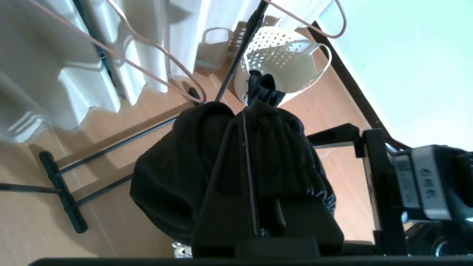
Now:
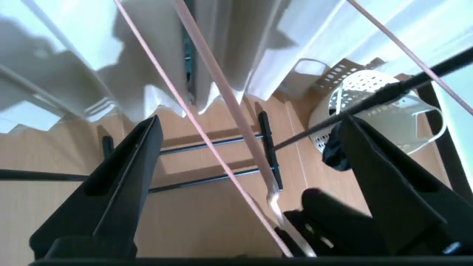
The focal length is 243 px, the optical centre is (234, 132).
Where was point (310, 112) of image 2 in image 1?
[233, 78]
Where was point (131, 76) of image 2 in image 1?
[48, 77]
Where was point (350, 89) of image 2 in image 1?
[259, 48]
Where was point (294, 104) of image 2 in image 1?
[217, 75]
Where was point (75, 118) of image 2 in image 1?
[1, 144]
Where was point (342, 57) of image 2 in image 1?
[238, 19]
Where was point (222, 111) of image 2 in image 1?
[153, 97]
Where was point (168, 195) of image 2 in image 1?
[126, 187]
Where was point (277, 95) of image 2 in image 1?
[199, 70]
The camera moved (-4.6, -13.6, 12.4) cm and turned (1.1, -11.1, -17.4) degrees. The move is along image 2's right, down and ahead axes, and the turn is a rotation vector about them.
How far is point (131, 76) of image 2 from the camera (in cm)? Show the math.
Match in image 1: (48, 77)
Lens distortion: small
Without the rotation = (48, 77) rotated by (-1.1, 11.1, 17.4) degrees = (134, 47)
Parallax in y = 47 - 76 = -29 px
Pixels from centre = 47 - 132 = -85 px
Depth = (focal length * move down - pixels from centre * move ahead) / parallax = (243 * (-13.6) - (-85) * 12.4) / (-29) = (-3304.8 - (-1054)) / (-29) = -2250.8 / (-29) = 77.6 cm
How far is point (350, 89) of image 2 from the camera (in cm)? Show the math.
Match in image 1: (259, 48)
Lens distortion: small
Without the rotation = (259, 48) rotated by (-1.1, 11.1, 17.4) degrees = (332, 68)
Parallax in y = 68 - 89 = -21 px
Pixels from centre = 68 - 132 = -64 px
Depth = (focal length * move down - pixels from centre * move ahead) / parallax = (243 * (-13.6) - (-64) * 12.4) / (-21) = (-3304.8 - (-793.6)) / (-21) = -2511.2 / (-21) = 119.6 cm
